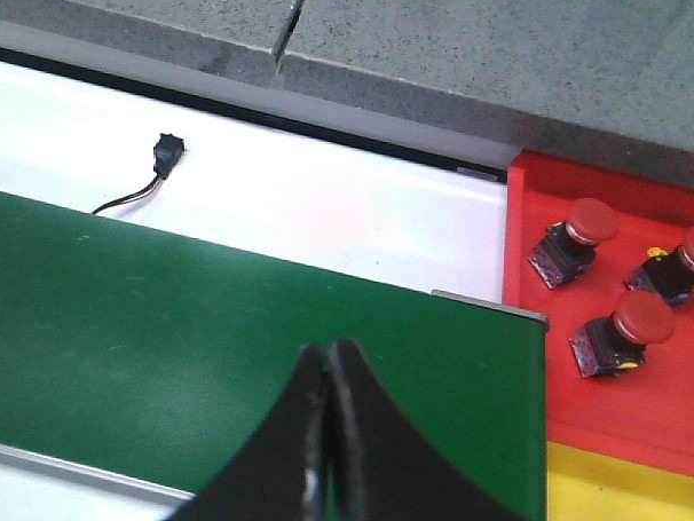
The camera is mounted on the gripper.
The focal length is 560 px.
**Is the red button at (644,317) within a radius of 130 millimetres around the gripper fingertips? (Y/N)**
N

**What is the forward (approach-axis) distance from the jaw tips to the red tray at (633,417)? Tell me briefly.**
231 millimetres or so.

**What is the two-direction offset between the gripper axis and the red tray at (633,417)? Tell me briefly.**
About 219 millimetres right and 194 millimetres down.

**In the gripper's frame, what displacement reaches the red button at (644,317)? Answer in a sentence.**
It's 205 millimetres right, 108 millimetres down and 221 millimetres forward in the gripper's frame.

